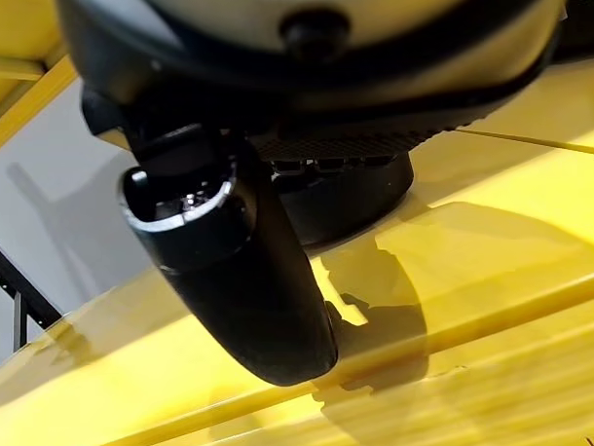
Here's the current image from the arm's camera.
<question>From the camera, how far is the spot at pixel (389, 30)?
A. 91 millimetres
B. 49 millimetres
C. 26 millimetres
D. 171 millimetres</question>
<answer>B</answer>
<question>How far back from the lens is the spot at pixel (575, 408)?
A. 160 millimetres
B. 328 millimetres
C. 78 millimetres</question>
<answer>C</answer>
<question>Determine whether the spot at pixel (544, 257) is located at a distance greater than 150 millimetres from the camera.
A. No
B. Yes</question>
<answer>A</answer>
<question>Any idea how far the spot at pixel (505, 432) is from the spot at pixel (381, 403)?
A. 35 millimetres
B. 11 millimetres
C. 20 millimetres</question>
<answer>A</answer>
